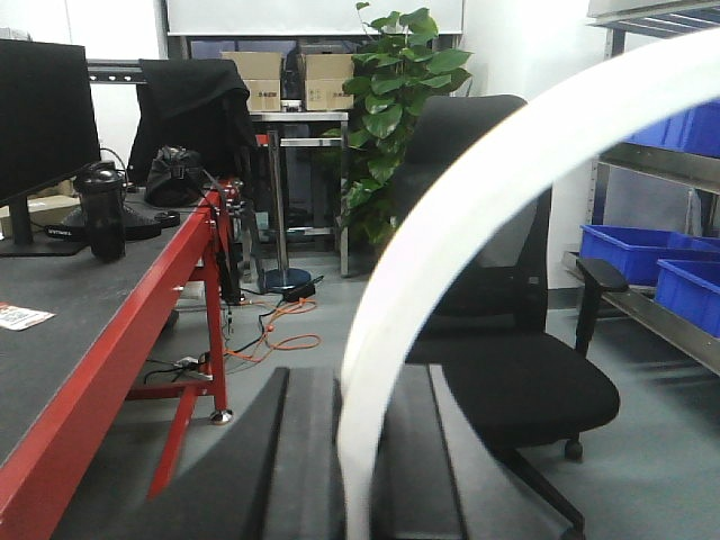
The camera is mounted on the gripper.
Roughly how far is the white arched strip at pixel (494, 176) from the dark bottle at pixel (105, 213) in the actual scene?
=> About 1.19 m.
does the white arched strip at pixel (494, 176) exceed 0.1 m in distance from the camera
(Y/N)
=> N
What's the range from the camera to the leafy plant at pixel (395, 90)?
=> 2.70 m.
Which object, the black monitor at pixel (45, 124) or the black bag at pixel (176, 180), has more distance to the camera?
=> It would be the black bag.
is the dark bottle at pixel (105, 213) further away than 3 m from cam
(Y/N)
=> N
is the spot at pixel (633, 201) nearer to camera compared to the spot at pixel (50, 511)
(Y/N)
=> N
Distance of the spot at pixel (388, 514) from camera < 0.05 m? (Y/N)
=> N
